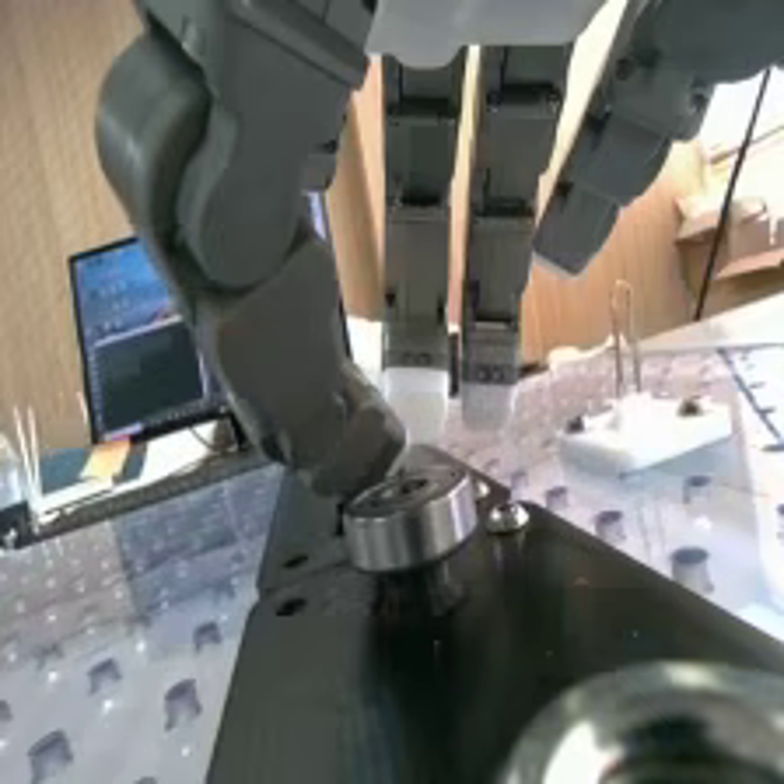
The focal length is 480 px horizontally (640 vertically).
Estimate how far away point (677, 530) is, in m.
0.101
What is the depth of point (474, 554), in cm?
10.0
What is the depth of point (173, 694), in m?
0.098
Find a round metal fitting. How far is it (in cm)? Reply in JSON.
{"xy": [414, 519], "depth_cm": 7.7}
